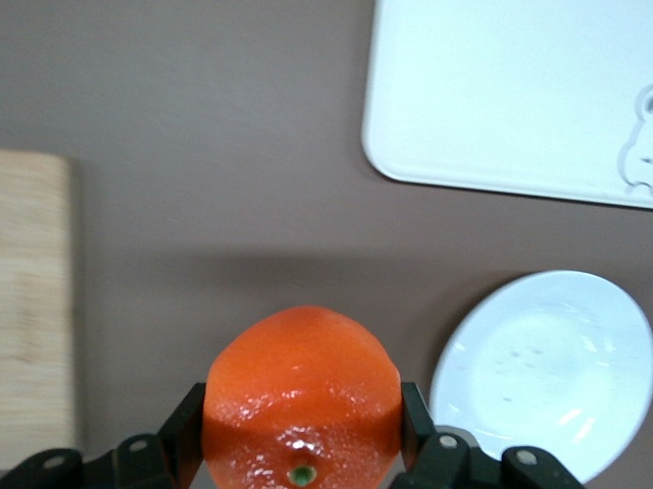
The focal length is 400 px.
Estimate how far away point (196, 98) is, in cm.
29.6
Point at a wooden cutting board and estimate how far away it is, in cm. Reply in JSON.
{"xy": [37, 292], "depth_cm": 28.4}
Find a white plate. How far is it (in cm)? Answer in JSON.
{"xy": [545, 367], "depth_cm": 38.4}
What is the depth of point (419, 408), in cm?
13.3
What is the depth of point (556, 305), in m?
0.357
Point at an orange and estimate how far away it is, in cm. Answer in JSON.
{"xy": [302, 401], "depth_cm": 12.4}
